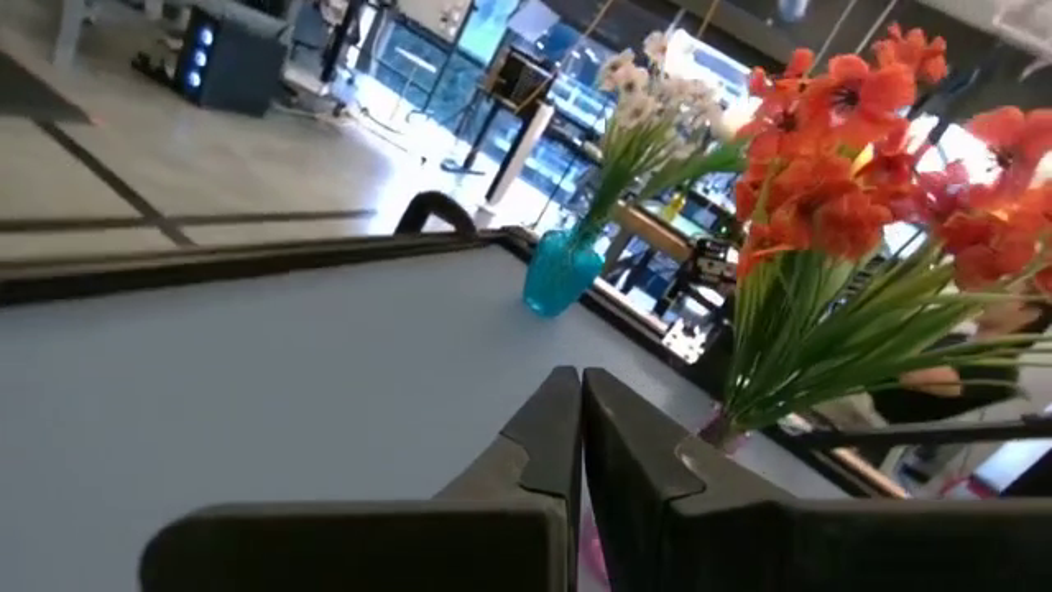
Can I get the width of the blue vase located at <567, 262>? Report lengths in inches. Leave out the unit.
3.0
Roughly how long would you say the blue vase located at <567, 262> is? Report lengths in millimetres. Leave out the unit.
114
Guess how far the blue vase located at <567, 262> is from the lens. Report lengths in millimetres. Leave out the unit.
636
